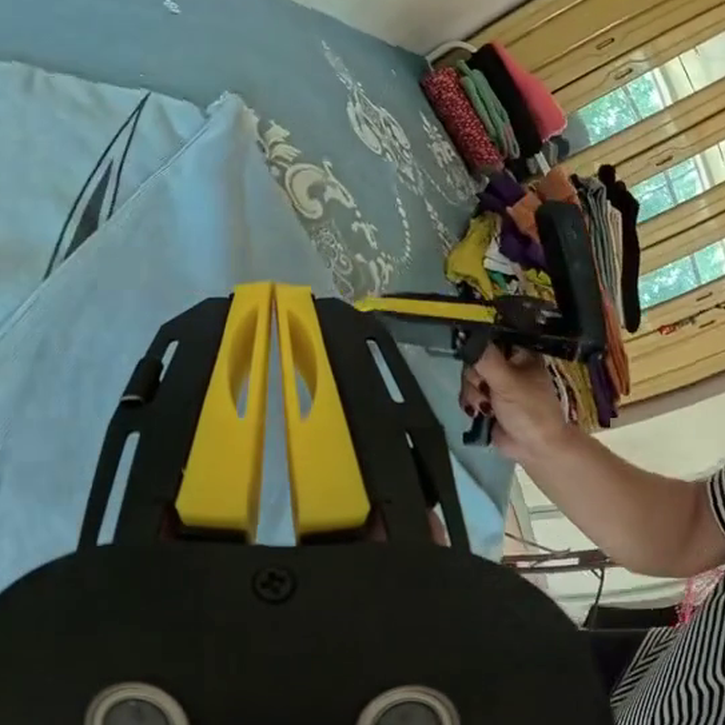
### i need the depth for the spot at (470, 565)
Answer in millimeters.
Roughly 59 mm from the viewpoint.

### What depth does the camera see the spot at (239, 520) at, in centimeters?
6.3 cm or so.

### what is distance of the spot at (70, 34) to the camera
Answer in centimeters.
About 14.0 cm from the camera.

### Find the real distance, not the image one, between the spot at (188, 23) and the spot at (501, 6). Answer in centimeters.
Approximately 133.8 cm.

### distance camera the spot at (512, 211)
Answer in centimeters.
It's roughly 53.4 cm from the lens.

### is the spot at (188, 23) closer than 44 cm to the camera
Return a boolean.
True

